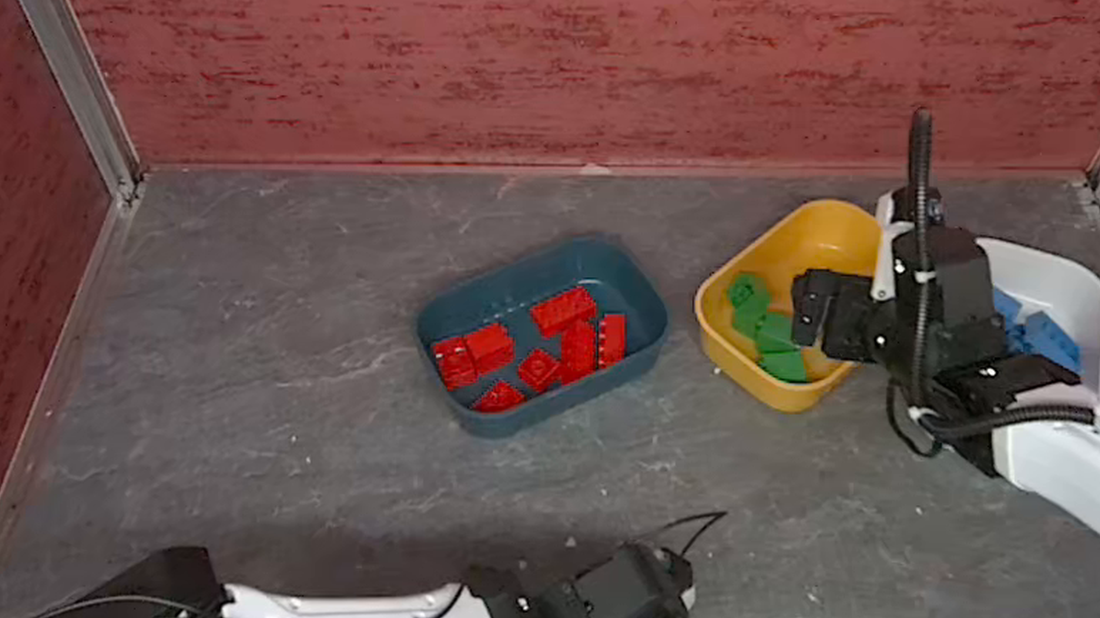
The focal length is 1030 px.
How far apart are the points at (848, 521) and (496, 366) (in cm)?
36.7
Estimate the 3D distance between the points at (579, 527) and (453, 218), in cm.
41.3
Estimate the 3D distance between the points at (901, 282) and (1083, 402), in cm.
14.9
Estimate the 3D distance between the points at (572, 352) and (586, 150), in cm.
31.0
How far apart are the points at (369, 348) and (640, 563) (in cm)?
49.7
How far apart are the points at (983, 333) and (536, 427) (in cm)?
45.4
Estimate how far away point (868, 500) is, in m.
0.97
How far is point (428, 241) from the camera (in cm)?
118.2
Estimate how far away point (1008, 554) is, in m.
0.94
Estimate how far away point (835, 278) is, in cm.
83.9
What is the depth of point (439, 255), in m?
1.17
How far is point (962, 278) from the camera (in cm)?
69.3
